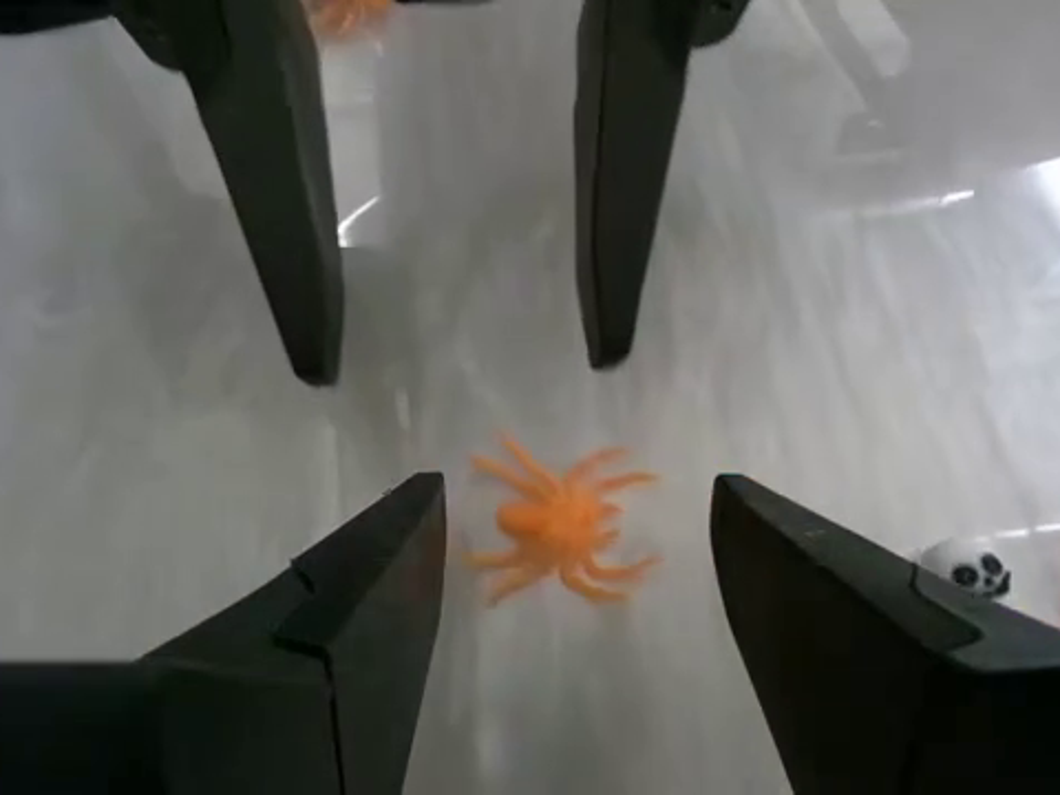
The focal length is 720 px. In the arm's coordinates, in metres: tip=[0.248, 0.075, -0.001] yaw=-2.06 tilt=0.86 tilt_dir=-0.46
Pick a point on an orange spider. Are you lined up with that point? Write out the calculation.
Orange spider: pixel (555, 520)
Going straight down, the gripper lands at: (595, 536)
Error right in the picture ≈ -0.006 m
Error up in the picture ≈ 0.003 m
Picture right, in the arm's axes = (cos(yaw), sin(yaw)) = (cos(-2.06), sin(-2.06)) = (-0.470, -0.883)
Picture up, in the arm's axes = (-sin(yaw), cos(yaw)) = (0.883, -0.470)
Move = error right * picture right + error up * picture up = -0.006 * (-0.470, -0.883) + 0.003 * (0.883, -0.470) = (0.005, 0.004) m
Target = tip + move = (0.248, 0.075) + (0.005, 0.004) = (0.253, 0.079) m
Distance to move = sqrt(0.005^2 + 0.004^2) = 0.006 m
Lined up (within 0.02 m)? 0.006 < 0.02, so yes
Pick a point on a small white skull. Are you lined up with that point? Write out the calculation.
Small white skull: pixel (961, 559)
Going straight down, the gripper lands at: (595, 536)
Error right in the picture ≈ 0.054 m
Error up in the picture ≈ -0.006 m
Picture right, in the arm's axes = (cos(yaw), sin(yaw)) = (cos(-2.06), sin(-2.06)) = (-0.470, -0.883)
Picture up, in the arm's axes = (-sin(yaw), cos(yaw)) = (0.883, -0.470)
Move = error right * picture right + error up * picture up = 0.054 * (-0.470, -0.883) + (-0.006) * (0.883, -0.470) = (-0.031, -0.045) m
Target = tip + move = (0.248, 0.075) + (-0.031, -0.045) = (0.217, 0.030) m
Distance to move = sqrt((-0.031)^2 + (-0.045)^2) = 0.055 m
Lined up (within 0.02 m)? 0.055 >= 0.02, so no
